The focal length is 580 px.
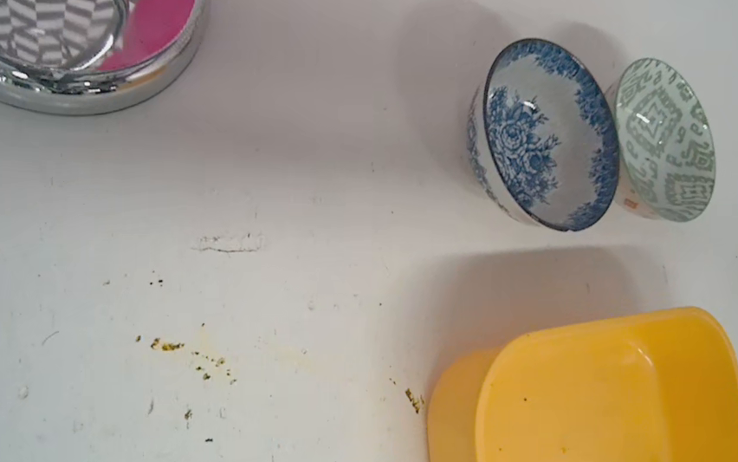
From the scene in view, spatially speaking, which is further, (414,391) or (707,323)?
(707,323)

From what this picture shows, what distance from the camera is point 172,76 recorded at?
31.0cm

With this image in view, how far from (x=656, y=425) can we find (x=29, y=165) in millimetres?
454

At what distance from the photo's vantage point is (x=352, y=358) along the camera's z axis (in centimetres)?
34.7

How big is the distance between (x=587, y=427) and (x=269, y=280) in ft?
0.844

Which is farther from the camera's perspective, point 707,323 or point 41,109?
point 707,323

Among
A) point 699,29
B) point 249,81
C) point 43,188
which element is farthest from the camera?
point 699,29

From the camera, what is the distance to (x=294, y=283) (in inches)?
13.20

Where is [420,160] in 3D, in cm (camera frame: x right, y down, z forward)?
(3.6, -4.5, 39.8)

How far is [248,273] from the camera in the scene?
322 mm

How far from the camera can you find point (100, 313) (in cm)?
27.9

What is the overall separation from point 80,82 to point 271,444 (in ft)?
0.651

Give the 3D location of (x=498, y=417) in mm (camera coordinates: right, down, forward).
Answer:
(85, 115, 395)

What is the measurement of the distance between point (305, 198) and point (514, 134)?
0.566 ft

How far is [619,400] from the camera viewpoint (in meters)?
0.450

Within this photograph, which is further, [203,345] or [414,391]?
[414,391]

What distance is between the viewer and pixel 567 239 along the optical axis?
46.3cm

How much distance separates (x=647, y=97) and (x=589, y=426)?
24.7cm

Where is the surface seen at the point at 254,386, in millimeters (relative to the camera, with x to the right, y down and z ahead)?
(-61, 78, 313)

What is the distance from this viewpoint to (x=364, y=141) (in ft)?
1.236

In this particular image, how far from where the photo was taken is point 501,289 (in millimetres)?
417

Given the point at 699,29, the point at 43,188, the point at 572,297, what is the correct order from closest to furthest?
the point at 43,188, the point at 572,297, the point at 699,29

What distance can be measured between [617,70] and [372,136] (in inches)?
11.33
